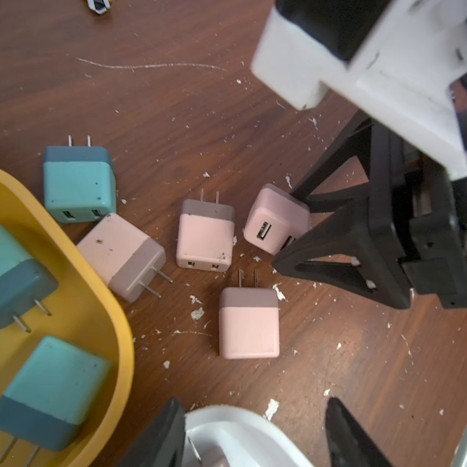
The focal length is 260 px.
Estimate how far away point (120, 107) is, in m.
0.236
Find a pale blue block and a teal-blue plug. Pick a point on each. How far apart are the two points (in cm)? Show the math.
Pale blue block: pixel (59, 380), depth ≈ 13.9 cm
Teal-blue plug: pixel (77, 167), depth ≈ 18.1 cm
Gap across the image ≈ 11.9 cm
Depth gap = 18.1 - 13.9 = 4.2 cm
Straight-line distance = √(gap across the image² + depth gap²) = √(11.9² + 4.2²) = 12.6 cm
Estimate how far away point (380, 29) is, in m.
0.073
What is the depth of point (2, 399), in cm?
13.1
